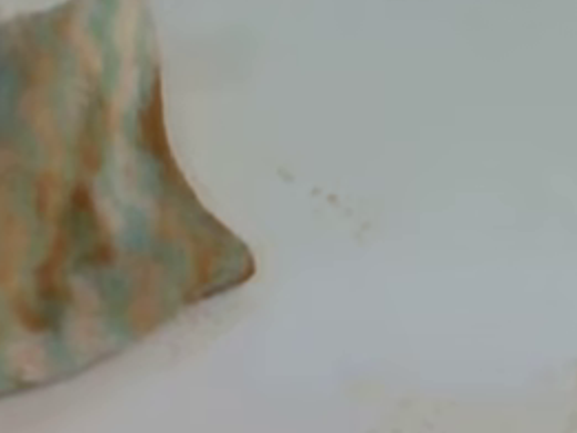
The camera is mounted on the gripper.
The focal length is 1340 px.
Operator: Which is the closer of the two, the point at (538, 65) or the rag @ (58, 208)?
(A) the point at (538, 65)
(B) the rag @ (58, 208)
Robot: B
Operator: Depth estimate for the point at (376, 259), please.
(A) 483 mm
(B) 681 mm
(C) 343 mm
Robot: C
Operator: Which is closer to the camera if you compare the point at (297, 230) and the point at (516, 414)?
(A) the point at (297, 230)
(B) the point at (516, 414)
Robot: B
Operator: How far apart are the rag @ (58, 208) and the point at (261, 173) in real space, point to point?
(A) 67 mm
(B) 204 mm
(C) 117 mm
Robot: A
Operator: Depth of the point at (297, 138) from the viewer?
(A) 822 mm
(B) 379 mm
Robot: B
